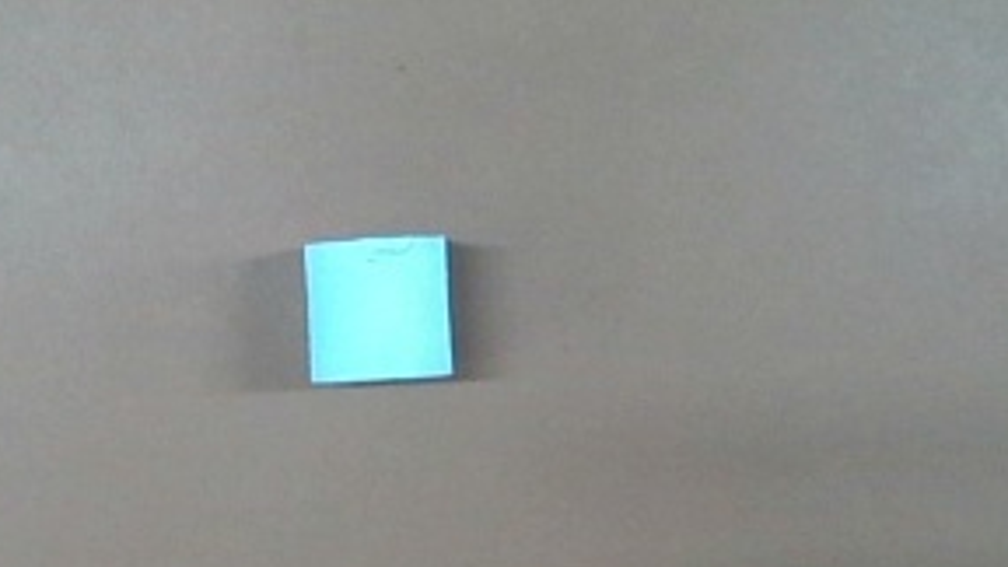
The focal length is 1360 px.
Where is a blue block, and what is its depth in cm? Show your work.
Position in the image: (376, 288)
Edge pixels: (309, 312), (449, 305)
Size in the image = sqrt((449 - 309)^2 + (312 - 305)^2) = 140 px
Actual size: about 6.0 cm
Depth = focal length * actual size / size in the image = 1360 * 6.0 / 140 = 58.3 cm
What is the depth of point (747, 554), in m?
0.65
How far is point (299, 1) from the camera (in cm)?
62.2
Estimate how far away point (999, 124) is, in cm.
62.8
